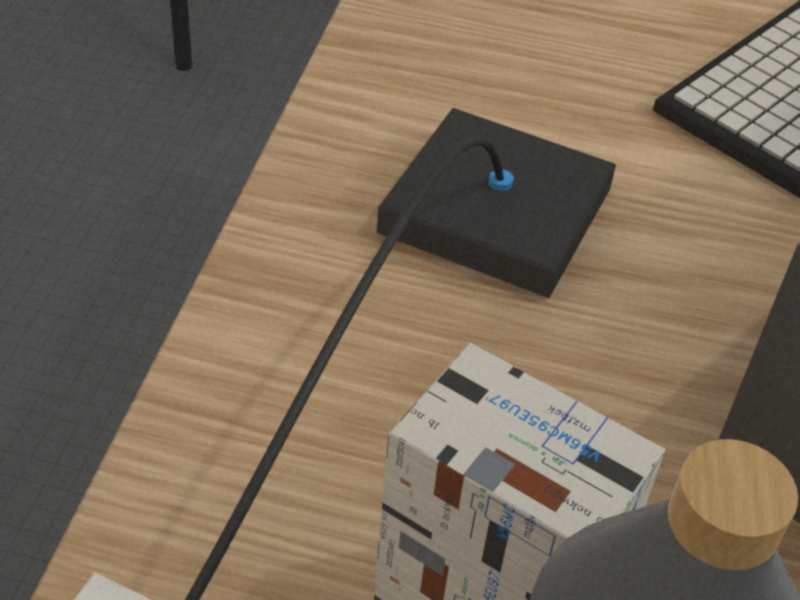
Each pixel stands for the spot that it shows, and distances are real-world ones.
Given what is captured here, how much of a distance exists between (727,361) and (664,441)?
0.258 ft

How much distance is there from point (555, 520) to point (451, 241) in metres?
0.327

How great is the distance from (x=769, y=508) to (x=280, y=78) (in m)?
1.836

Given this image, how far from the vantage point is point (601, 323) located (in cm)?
78.5

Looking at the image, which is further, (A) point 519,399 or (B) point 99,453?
(B) point 99,453

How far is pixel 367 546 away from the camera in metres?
0.666

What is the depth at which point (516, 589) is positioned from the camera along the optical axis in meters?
0.538

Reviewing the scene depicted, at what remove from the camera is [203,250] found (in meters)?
1.804

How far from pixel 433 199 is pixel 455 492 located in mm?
327

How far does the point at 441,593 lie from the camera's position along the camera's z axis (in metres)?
0.578

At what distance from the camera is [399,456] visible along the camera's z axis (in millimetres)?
529

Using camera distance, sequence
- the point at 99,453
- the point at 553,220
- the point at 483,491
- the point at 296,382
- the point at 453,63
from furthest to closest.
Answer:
the point at 99,453 → the point at 453,63 → the point at 553,220 → the point at 296,382 → the point at 483,491

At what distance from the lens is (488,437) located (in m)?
0.524

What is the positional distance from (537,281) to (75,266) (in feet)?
3.666

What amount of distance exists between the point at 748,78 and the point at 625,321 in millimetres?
262

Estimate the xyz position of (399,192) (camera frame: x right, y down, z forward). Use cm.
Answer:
(0.0, -6.9, 81.7)

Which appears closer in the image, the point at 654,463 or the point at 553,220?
the point at 654,463

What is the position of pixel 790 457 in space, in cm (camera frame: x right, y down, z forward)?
(20.7, 8.4, 67.2)

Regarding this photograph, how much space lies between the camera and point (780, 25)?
0.990 m

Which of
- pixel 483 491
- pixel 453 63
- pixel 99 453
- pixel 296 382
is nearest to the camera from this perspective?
pixel 483 491

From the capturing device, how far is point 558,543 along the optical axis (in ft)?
1.636

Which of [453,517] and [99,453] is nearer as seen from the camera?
[453,517]

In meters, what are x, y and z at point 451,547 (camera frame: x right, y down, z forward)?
(0.022, 0.107, 0.549)
